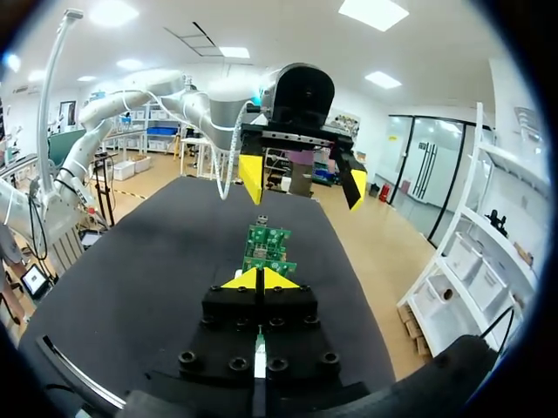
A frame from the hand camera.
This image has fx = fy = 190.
depth order the spot at pixel (358, 262) vs the spot at pixel (335, 72) - farther	The spot at pixel (335, 72)
nearest to cam (the spot at pixel (420, 171)|the spot at pixel (237, 249))	The spot at pixel (237, 249)
depth to the spot at pixel (381, 187)	14.2 ft
proximity winner the spot at pixel (135, 253) vs the spot at pixel (141, 167)	The spot at pixel (135, 253)
3D distance between the spot at pixel (358, 262) and the spot at pixel (135, 253)	6.2 ft
